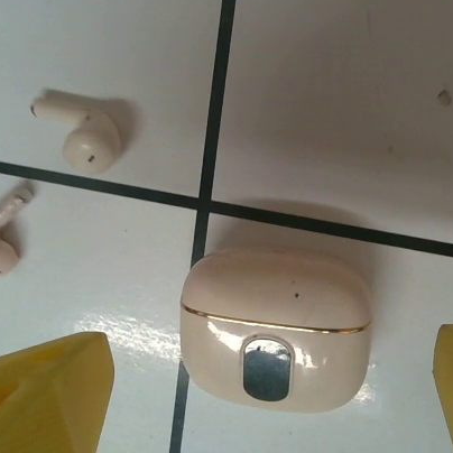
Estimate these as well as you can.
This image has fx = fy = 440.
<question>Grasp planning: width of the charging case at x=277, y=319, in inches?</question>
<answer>2.1 inches</answer>
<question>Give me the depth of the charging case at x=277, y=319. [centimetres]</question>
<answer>11.5 centimetres</answer>
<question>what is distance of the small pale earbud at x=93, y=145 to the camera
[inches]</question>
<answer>5.0 inches</answer>
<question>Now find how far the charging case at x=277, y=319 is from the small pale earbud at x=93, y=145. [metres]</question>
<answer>0.071 metres</answer>
